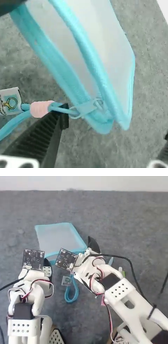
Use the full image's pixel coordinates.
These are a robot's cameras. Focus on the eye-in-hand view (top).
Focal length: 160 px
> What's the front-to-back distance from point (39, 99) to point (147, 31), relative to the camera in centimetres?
Roughly 13.2 cm.
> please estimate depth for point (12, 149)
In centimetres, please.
8.1 cm or so.
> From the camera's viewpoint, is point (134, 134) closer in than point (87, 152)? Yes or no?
no
